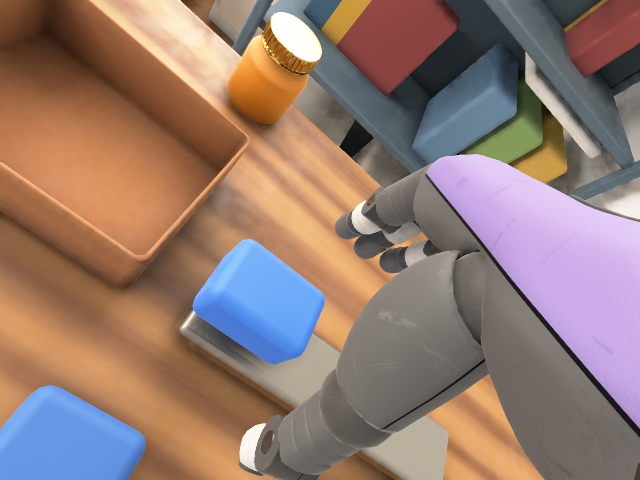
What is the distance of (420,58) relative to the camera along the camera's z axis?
1040 mm

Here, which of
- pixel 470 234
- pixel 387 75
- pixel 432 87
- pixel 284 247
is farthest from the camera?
pixel 432 87

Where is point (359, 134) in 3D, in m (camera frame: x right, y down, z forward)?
(0.162, -0.432, 1.544)

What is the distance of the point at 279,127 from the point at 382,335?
369 mm

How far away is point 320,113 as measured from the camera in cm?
129.1

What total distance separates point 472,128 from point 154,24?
2.797 feet

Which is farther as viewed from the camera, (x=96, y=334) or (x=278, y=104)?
(x=278, y=104)

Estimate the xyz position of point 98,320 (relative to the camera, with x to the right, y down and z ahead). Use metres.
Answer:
(-0.145, 0.053, 0.247)

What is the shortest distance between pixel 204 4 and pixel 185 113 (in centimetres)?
152.3

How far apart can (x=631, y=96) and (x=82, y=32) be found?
4.780 ft

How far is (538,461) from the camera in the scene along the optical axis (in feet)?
0.20

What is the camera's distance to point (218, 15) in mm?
1485

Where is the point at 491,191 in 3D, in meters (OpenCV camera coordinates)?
(0.041, -0.012, 0.090)

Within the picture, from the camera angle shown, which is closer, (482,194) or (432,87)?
(482,194)

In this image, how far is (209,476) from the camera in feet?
0.82

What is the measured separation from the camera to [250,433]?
13.5 cm

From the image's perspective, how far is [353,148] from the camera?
1.60 meters

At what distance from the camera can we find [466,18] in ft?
3.73

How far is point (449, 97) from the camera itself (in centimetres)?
113.7

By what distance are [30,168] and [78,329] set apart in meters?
0.12

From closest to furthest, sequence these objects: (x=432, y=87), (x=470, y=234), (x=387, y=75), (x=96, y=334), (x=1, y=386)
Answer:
(x=470, y=234), (x=1, y=386), (x=96, y=334), (x=387, y=75), (x=432, y=87)

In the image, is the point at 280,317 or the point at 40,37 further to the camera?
the point at 40,37

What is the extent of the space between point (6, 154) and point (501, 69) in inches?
43.10
